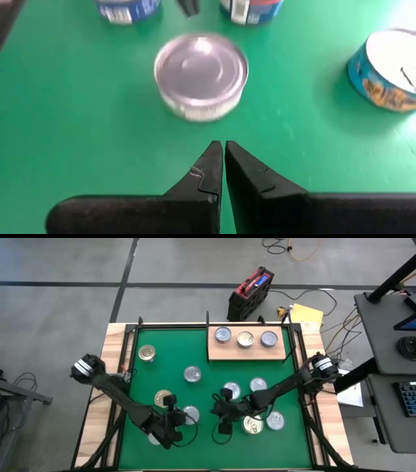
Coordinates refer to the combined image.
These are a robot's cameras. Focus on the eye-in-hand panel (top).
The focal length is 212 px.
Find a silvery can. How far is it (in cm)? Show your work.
Location: (202, 74)
Endpoints: (154, 77), (247, 77)
Apparent span = 247 − 154 = 93 px
Actual span ≈ 8.1 cm
Depth = focal length × actual span / apparent span = 212 × 8.1 / 93 = 18.5 cm
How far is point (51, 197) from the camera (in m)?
0.170
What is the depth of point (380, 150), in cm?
19.2
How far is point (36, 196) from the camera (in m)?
0.170
